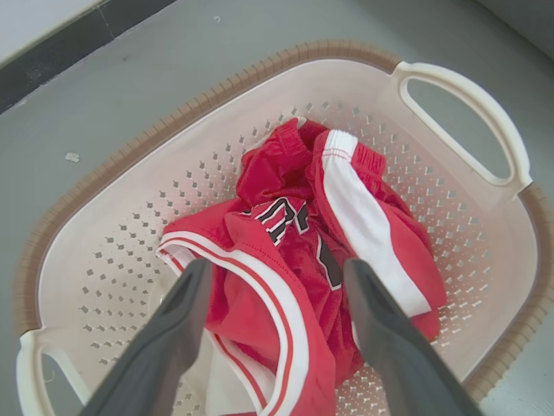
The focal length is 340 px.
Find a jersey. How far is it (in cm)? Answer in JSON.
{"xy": [265, 307], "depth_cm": 20.4}
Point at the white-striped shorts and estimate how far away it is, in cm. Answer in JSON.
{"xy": [368, 223], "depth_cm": 21.3}
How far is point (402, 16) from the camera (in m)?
0.453
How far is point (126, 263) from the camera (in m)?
0.272
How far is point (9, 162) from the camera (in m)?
0.368
